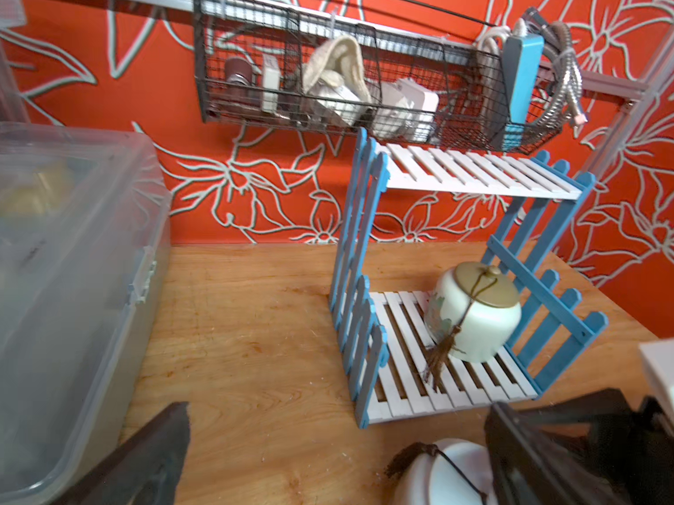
### What's the depth to the point at (x=154, y=152) in millimeters? No need to be exact. Tell me briefly.
It's about 458 mm away.

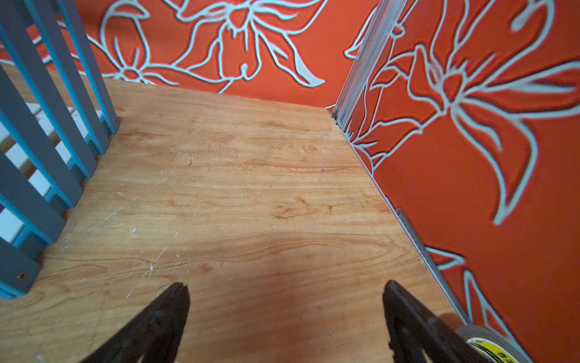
### What's the depth to the point at (x=167, y=229) in millimeters? No need to be exact. Tell me briefly.
It's about 209 mm away.

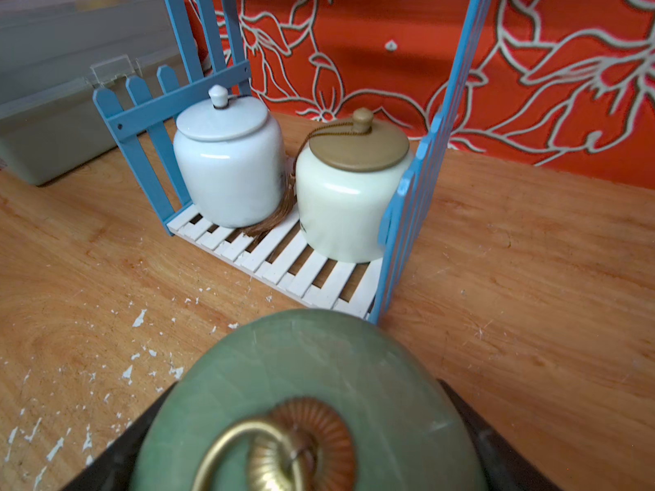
### What's the depth to the point at (x=128, y=210) in millimeters? No need to be exact. Tell me briefly.
It's about 394 mm away.

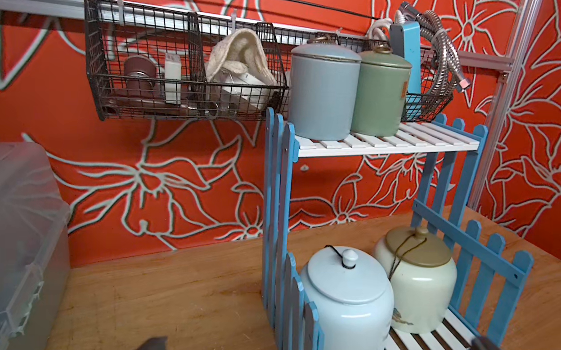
### What's the depth to the point at (x=385, y=144) in millimeters? No need to be exact. Tell me briefly.
It's about 351 mm away.

